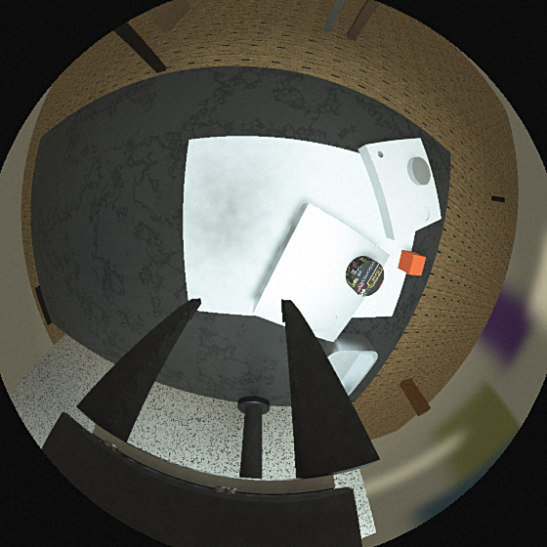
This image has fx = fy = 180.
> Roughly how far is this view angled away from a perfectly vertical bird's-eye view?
20 deg
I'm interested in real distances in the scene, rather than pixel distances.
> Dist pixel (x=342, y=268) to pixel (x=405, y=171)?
0.199 m
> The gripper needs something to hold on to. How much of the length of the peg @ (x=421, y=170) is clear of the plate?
0.013 m
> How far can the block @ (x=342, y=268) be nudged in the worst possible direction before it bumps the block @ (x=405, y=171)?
0.027 m
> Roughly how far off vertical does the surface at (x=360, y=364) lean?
1 deg
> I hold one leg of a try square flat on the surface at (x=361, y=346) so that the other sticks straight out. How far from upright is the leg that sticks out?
88 deg
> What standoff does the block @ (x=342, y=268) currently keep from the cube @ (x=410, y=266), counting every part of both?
0.059 m
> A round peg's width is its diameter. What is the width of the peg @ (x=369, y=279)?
0.053 m
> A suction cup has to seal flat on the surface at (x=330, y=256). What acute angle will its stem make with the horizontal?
90 deg
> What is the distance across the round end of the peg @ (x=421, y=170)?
0.049 m
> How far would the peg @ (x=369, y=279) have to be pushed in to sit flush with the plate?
0.025 m
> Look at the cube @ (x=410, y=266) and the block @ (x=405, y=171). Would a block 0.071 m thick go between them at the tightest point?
no
